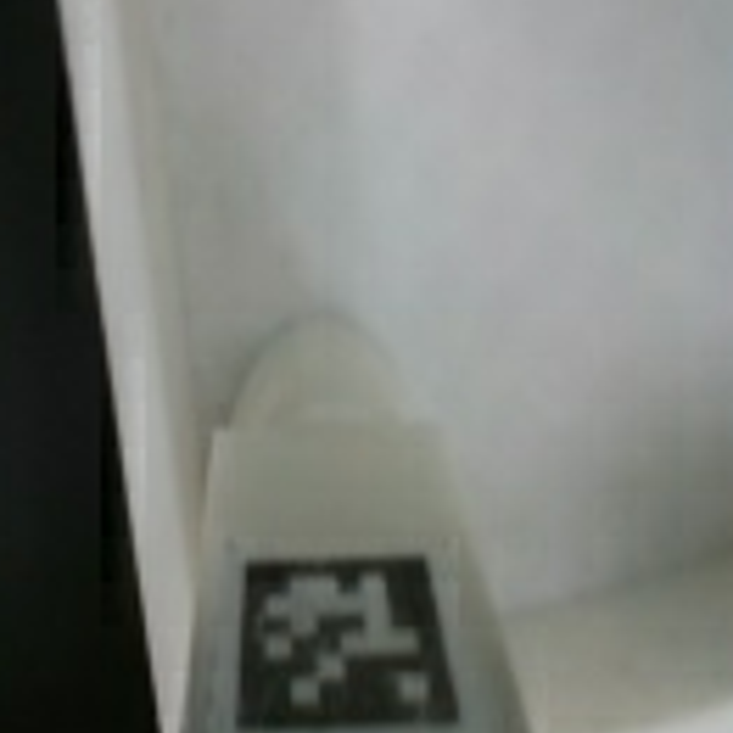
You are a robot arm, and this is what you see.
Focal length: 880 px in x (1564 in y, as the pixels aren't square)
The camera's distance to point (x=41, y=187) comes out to 13.6cm.
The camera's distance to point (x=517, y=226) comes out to 14.1cm.
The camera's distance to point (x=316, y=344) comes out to 13.8cm.
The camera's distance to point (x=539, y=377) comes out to 14.6cm.
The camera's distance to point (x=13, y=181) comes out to 13.5cm.
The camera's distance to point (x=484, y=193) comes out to 14.0cm.
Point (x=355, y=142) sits 13.7cm from the camera.
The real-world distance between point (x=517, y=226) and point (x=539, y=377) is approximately 1.5cm.
